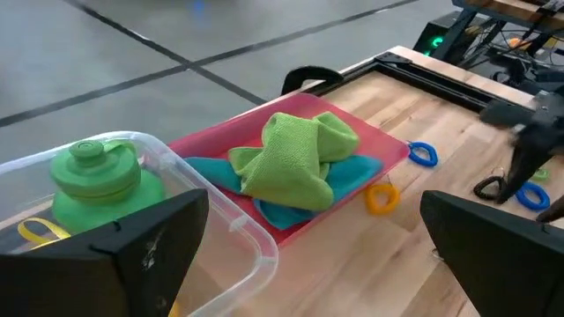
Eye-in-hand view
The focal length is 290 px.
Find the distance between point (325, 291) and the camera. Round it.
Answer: About 32 centimeters.
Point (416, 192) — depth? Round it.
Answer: About 43 centimeters.
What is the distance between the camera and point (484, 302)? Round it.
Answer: About 8 centimeters.
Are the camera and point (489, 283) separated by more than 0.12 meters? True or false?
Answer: False.
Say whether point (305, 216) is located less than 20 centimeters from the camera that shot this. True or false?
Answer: False.
